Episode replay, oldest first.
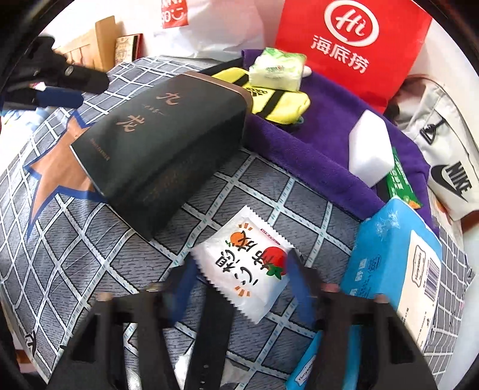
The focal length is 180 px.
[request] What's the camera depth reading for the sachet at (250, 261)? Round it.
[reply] 11 cm.
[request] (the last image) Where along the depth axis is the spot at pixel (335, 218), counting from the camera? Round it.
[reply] 15 cm.
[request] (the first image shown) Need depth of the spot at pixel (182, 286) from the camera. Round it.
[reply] 8 cm.
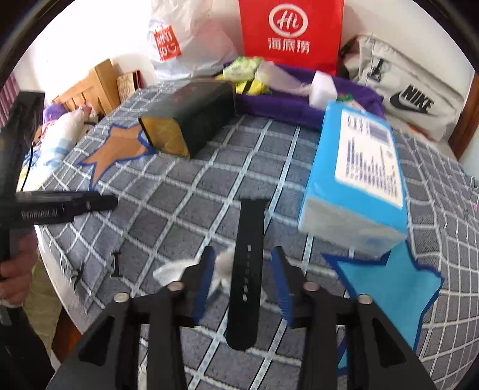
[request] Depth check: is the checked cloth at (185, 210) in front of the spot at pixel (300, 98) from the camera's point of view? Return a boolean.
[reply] True
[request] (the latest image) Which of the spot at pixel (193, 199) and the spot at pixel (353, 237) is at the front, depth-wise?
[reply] The spot at pixel (353, 237).
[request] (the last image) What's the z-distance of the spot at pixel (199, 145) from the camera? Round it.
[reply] 22 cm.
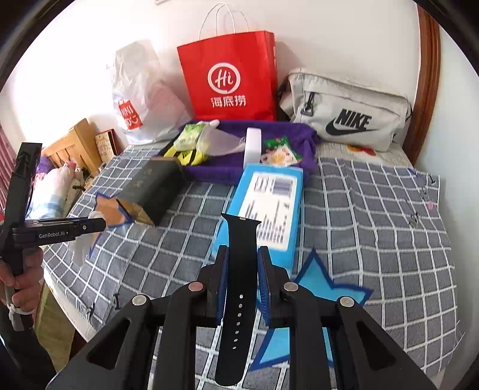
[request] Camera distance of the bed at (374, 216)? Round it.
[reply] 25 cm.
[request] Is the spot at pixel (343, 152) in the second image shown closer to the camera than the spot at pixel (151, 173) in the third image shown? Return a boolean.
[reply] True
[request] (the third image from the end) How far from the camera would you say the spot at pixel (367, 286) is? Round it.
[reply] 9 cm.
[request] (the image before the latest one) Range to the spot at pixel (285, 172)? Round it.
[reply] 19 cm.
